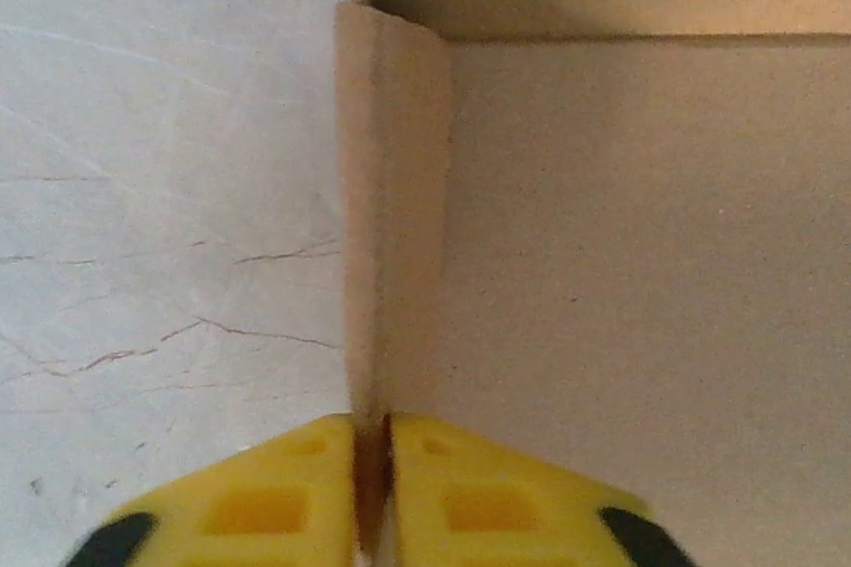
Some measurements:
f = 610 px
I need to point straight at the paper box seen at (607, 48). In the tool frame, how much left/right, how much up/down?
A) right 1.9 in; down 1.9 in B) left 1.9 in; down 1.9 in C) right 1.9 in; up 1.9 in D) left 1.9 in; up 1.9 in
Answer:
C
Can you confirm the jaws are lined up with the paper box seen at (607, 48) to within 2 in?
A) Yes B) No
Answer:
B
